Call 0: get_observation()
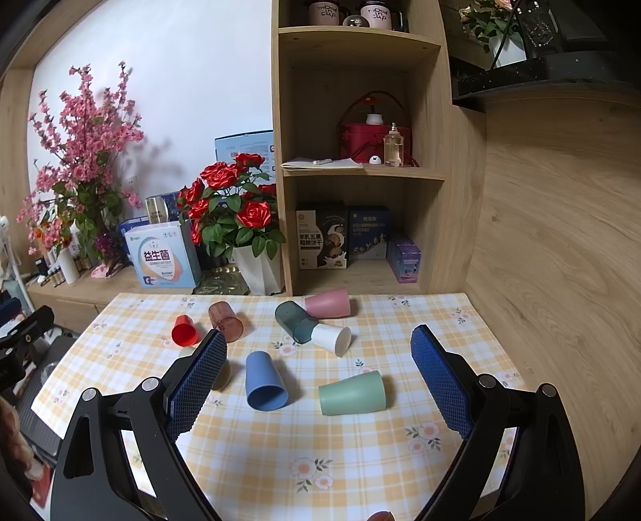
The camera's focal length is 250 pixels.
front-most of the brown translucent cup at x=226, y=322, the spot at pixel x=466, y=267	the brown translucent cup at x=226, y=322
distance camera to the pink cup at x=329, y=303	60cm
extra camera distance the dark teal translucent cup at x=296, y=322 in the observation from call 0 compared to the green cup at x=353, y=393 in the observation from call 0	17cm
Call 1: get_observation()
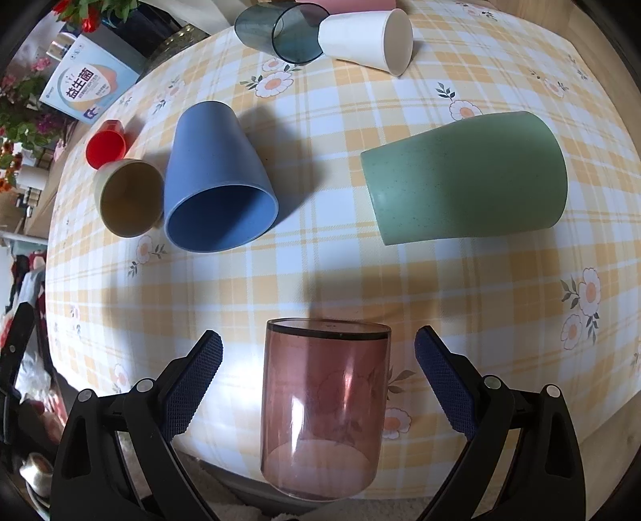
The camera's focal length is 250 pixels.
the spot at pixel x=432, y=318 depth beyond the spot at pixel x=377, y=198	3cm
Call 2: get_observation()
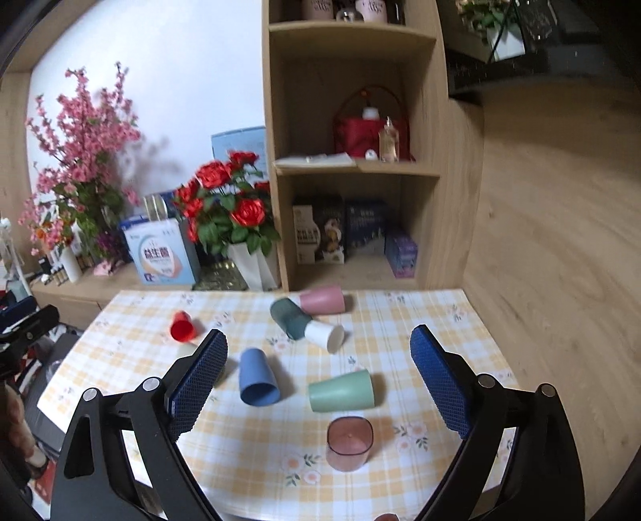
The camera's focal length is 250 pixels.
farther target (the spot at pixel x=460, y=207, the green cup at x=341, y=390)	the spot at pixel x=460, y=207
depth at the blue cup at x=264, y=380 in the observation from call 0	37cm
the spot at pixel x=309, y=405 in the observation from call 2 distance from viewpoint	41cm
